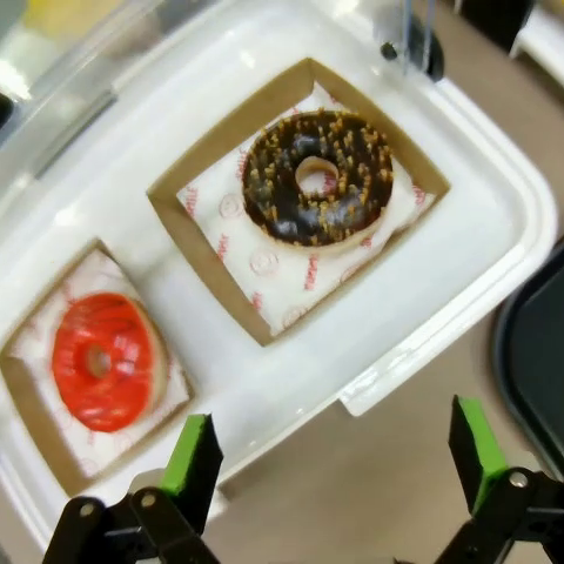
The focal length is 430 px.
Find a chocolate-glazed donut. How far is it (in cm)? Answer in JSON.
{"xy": [336, 141], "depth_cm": 24.4}
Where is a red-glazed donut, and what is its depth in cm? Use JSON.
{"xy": [108, 353], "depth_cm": 25.1}
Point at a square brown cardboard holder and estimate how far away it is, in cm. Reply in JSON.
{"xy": [291, 85], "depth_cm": 26.3}
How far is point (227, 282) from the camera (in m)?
0.27
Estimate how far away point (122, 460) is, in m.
0.27
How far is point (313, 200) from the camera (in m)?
0.24
